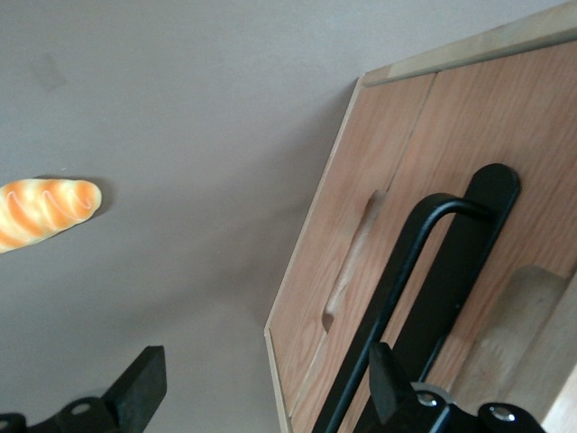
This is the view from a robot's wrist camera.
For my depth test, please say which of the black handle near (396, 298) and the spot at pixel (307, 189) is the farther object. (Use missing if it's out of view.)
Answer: the spot at pixel (307, 189)
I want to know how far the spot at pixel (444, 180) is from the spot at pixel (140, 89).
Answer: around 0.300m
